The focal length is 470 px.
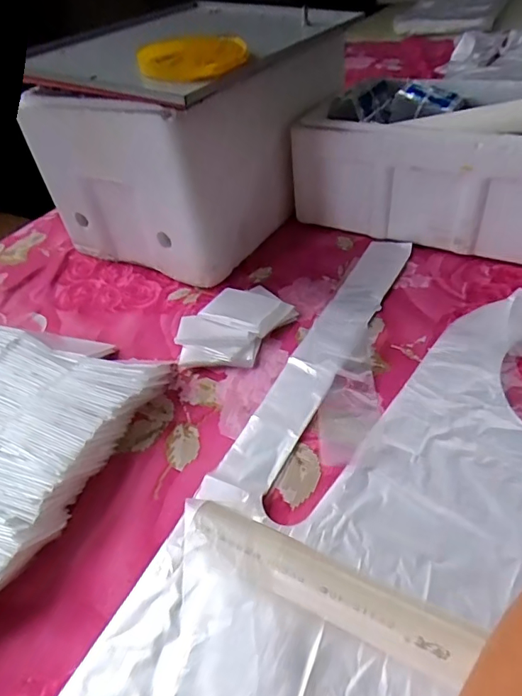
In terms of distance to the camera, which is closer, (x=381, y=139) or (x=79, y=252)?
(x=381, y=139)

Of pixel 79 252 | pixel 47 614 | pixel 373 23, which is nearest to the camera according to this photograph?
pixel 47 614

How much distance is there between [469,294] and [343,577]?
393 millimetres

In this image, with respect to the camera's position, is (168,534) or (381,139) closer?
(168,534)

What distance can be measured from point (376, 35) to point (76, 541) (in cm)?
176.3

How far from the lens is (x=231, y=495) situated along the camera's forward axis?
0.41 metres

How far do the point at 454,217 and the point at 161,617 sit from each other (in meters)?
0.55

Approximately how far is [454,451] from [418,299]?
0.720 feet

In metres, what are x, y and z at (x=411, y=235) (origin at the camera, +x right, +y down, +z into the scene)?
(0.210, -0.157, 0.662)

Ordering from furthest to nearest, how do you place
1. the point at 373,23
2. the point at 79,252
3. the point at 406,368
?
the point at 373,23
the point at 79,252
the point at 406,368

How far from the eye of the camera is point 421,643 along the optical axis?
0.29m

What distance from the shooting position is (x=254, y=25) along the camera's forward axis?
80.8cm

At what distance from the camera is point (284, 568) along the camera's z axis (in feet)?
1.10

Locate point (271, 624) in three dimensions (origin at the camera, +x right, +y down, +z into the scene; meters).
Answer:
(0.007, 0.197, 0.338)

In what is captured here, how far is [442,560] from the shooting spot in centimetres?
36.3

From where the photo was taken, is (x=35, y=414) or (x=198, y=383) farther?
(x=198, y=383)

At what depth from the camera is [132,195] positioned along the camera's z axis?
58.9 cm

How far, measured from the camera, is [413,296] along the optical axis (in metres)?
0.59

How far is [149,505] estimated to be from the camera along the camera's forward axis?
423mm

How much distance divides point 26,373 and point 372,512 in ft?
1.23

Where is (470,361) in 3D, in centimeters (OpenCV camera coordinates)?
(22.0, 1.4, 49.7)

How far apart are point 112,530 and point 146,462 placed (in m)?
0.07

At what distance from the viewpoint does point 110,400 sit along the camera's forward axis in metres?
0.46
